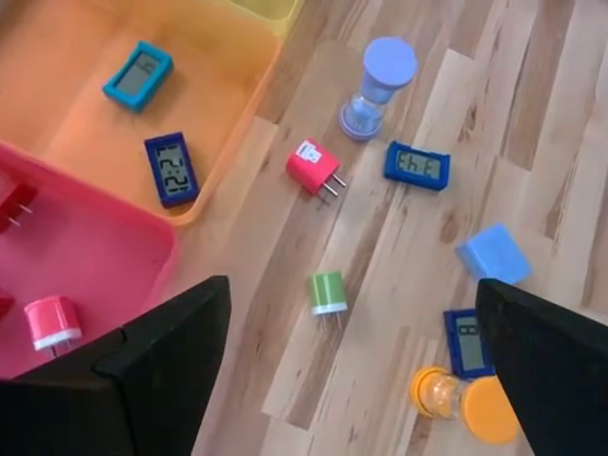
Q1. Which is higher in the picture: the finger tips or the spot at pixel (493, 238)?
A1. the spot at pixel (493, 238)

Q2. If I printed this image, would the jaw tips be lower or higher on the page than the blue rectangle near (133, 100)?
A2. lower

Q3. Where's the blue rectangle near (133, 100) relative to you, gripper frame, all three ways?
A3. left 17.5 centimeters, then up 4.1 centimeters, then forward 28.9 centimeters

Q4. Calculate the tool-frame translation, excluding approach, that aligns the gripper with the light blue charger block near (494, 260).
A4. right 15.6 centimeters, then down 10.0 centimeters

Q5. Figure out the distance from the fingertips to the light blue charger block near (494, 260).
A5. approx. 31.5 centimeters

